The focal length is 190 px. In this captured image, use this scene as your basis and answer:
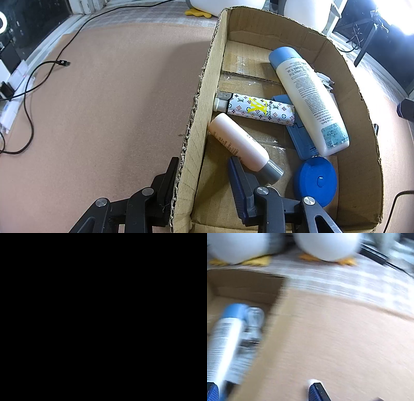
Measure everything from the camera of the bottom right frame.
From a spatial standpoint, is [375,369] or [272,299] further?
[272,299]

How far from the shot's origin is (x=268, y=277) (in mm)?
240

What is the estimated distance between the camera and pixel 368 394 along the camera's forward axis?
19.9 cm

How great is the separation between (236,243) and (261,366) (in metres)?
0.245

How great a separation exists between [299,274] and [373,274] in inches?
5.39

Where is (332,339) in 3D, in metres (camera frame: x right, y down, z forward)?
(0.030, 0.030, 0.245)

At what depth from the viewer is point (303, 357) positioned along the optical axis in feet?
0.758

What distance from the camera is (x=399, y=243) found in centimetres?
35.8

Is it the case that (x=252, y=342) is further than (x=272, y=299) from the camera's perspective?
No

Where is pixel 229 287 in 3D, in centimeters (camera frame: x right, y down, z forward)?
(-13.3, -5.2, 28.8)

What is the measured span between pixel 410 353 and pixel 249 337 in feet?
0.702

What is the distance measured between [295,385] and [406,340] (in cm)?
16.4

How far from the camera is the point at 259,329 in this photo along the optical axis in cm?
24.4

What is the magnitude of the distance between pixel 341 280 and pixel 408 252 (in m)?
0.192

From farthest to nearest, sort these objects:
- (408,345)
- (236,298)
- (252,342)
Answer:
1. (236,298)
2. (408,345)
3. (252,342)

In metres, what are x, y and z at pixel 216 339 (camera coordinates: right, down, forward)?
(-0.113, 0.027, 0.202)

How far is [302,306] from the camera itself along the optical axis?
282mm

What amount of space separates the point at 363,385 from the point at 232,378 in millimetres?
154

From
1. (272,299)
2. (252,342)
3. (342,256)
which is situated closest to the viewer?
(252,342)

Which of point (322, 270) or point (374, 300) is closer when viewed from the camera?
point (374, 300)

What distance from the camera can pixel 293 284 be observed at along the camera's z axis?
12.50 inches

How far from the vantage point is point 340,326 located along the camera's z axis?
0.257 m

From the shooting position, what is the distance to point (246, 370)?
0.156m
